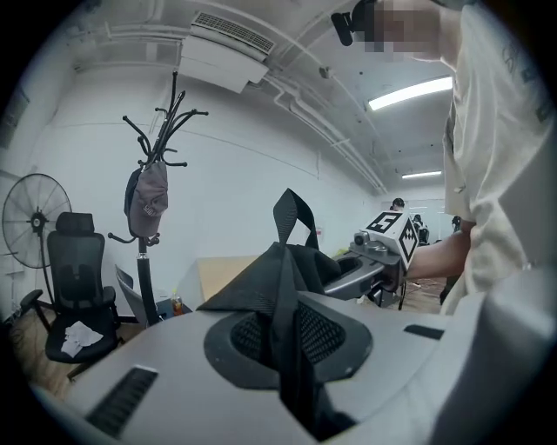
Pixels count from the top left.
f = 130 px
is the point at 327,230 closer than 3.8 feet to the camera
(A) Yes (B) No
B

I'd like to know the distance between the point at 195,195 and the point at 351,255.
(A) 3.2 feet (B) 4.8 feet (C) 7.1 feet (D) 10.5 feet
B

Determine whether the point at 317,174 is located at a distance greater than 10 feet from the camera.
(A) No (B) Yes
A

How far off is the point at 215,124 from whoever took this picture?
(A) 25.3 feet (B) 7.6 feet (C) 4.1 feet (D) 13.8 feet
C

